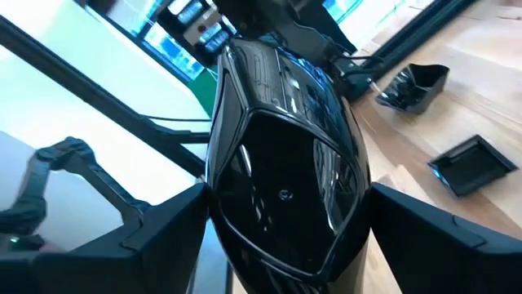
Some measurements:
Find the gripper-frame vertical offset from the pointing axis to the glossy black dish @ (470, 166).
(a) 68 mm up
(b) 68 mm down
b
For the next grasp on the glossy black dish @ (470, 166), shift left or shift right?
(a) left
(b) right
b
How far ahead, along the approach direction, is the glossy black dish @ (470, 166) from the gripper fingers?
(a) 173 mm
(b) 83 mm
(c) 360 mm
a
